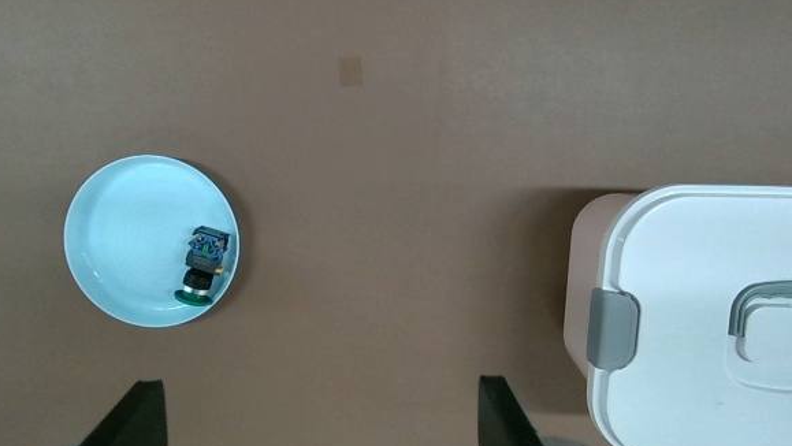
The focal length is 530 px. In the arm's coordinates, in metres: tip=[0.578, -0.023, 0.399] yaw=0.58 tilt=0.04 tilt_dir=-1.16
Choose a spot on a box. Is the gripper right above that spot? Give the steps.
Box: pixel (696, 331)
Going straight down, the gripper lands at: (351, 197)
Error right in the image ≈ 0.281 m
Error up in the image ≈ -0.093 m
Image right, in the arm's axes = (cos(yaw), sin(yaw)) = (cos(0.58), sin(0.58)) = (0.836, 0.548)
Image up, in the arm's axes = (-sin(yaw), cos(yaw)) = (-0.548, 0.836)
Move = error right × image right + error up × image up = 0.281 × (0.836, 0.548) + (-0.093) × (-0.548, 0.836) = (0.286, 0.076) m
New position = tip + move = (0.578, -0.023) + (0.286, 0.076) = (0.864, 0.053) m
Distance to move = √(0.286² + 0.076²) = 0.296 m
Lined up (within 0.02 m)? 0.296 ≥ 0.02, so no
